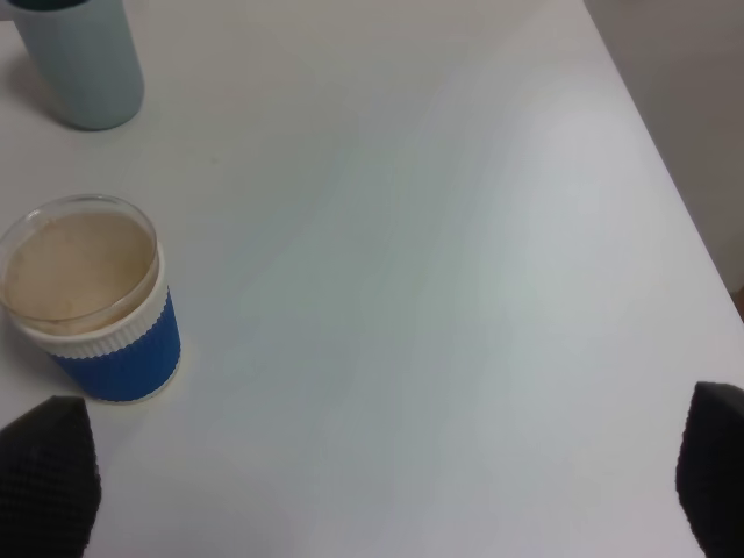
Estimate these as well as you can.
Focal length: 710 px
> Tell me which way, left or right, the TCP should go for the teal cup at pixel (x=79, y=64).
Left.
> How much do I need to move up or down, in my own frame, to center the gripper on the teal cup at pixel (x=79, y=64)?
Up: 2.5 centimetres.
